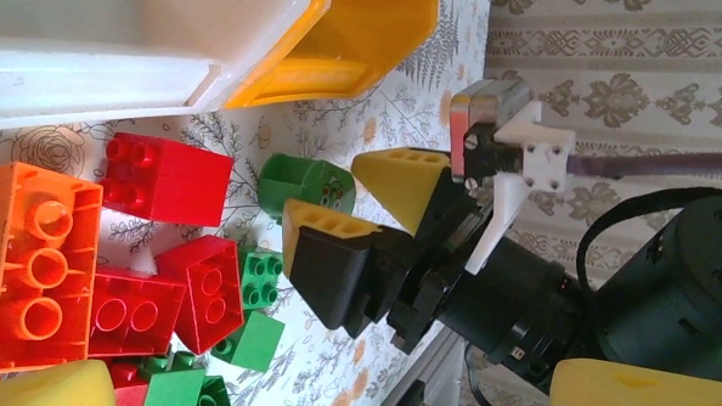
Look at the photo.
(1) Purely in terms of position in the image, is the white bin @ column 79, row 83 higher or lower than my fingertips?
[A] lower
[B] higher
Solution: B
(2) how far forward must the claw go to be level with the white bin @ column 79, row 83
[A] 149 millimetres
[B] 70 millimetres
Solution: B
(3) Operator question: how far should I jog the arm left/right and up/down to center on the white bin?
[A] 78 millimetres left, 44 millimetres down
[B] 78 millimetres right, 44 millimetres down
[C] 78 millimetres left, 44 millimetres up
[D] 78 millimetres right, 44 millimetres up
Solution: C
